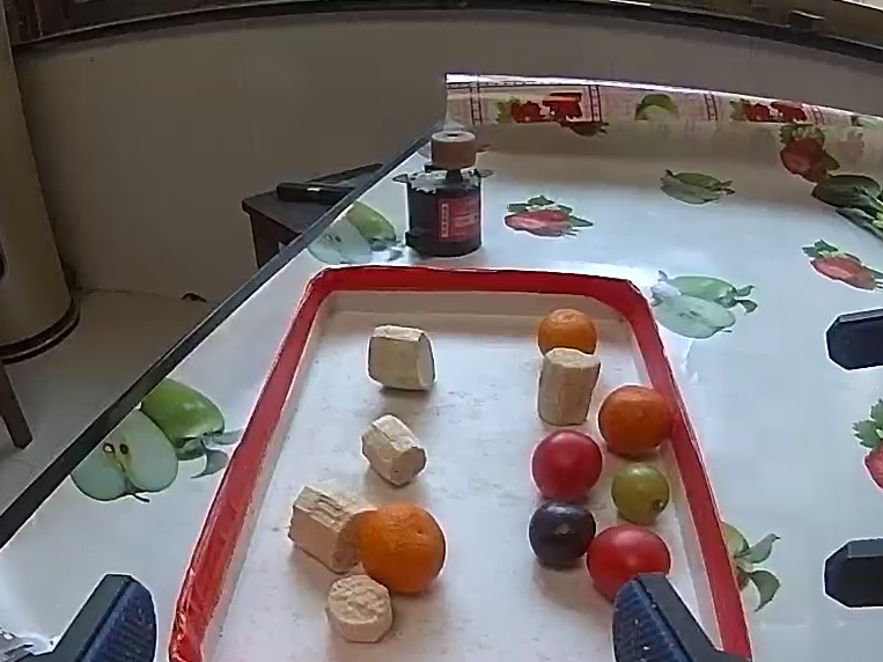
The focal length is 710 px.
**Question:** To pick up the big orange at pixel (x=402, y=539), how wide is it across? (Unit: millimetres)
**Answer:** 33 millimetres, roughly.

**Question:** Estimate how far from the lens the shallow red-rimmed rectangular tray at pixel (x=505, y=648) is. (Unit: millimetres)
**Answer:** Somewhere near 256 millimetres.

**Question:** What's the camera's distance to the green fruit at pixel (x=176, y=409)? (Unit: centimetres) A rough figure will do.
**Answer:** 37 centimetres from the camera.

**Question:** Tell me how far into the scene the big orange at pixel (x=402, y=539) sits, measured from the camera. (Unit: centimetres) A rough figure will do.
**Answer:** Around 26 centimetres.

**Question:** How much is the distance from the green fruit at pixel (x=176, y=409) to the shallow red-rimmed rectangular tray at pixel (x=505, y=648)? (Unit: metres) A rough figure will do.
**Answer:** Straight line: 0.21 metres.

